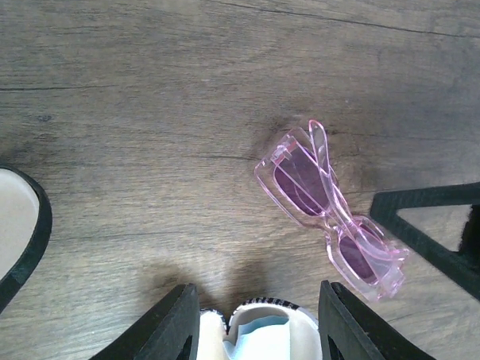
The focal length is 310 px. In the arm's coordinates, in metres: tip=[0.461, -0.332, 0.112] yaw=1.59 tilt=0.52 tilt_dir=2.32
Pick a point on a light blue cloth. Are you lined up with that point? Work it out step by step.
Light blue cloth: pixel (260, 351)
Going straight down, the gripper lands at: (194, 231)
Offset right in the picture ≈ 0.031 m
Offset up in the picture ≈ -0.069 m
Picture right, in the arm's axes = (cos(yaw), sin(yaw)) = (cos(1.59), sin(1.59)) = (-0.019, 1.000)
Picture up, in the arm's axes = (-sin(yaw), cos(yaw)) = (-1.000, -0.019)
Move = offset right × picture right + offset up × picture up = 0.031 × (-0.019, 1.000) + (-0.069) × (-1.000, -0.019) = (0.068, 0.032) m
New position = tip + move = (0.461, -0.332) + (0.068, 0.032) = (0.529, -0.300) m
Length of the move = √(0.068² + 0.032²) = 0.075 m
Lined up (within 0.02 m)? 0.075 ≥ 0.02, so no
